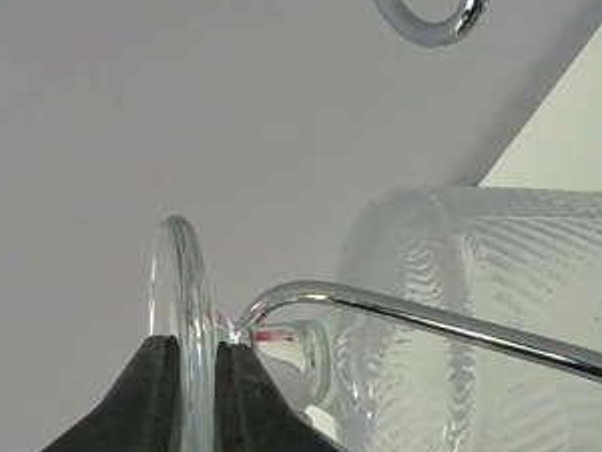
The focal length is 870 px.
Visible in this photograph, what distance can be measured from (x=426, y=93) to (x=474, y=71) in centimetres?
3.2

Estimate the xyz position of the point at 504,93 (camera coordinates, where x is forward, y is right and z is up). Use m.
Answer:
(0.577, 0.129, 0.085)

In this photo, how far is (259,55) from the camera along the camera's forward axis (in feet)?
1.586

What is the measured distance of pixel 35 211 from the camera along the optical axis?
1.689ft

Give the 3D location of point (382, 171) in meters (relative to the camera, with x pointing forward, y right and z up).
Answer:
(0.597, 0.053, 0.036)

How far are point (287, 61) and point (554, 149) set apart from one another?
18.5cm

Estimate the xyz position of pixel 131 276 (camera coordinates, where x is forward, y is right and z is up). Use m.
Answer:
(0.588, -0.117, -0.034)

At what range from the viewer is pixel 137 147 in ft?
1.653

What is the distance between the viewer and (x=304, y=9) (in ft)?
1.542

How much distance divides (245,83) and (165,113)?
48 mm

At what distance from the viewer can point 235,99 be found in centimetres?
50.3

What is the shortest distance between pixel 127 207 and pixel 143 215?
15 millimetres

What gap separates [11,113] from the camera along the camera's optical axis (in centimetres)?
45.6

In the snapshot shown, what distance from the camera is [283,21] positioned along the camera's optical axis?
0.472m

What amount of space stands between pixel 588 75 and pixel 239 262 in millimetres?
256

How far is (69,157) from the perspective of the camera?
491mm

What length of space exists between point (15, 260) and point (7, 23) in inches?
6.97

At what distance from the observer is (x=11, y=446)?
703 mm
